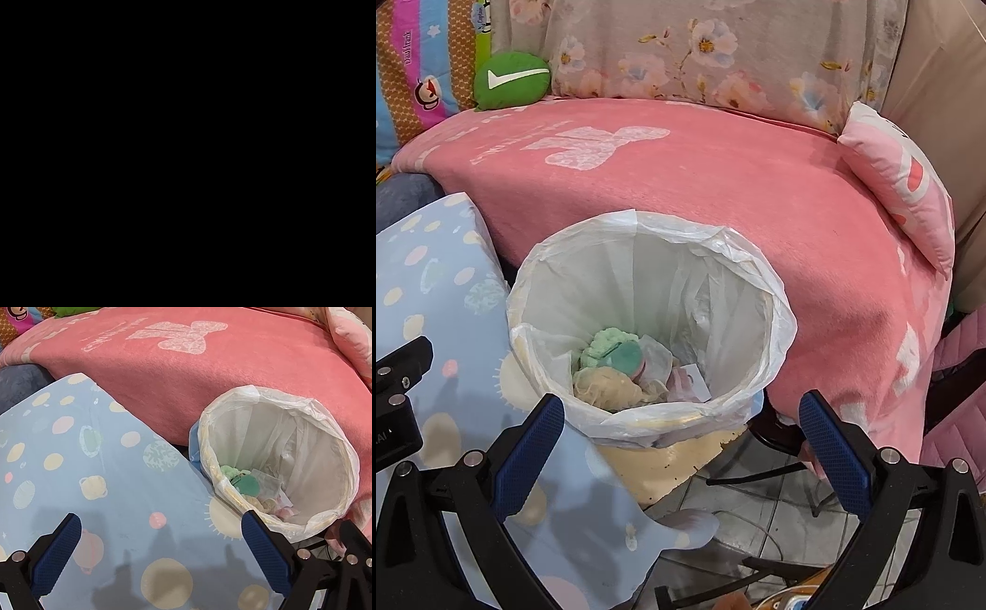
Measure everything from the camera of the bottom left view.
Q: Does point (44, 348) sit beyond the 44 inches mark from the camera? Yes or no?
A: no
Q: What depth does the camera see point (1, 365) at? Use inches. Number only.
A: 22.6
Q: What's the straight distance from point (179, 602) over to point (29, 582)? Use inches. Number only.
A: 6.0
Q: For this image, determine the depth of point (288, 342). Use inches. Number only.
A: 17.6
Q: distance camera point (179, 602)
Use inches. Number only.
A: 6.2
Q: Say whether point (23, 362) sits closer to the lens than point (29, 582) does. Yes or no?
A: no
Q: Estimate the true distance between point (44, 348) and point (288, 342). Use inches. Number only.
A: 30.9
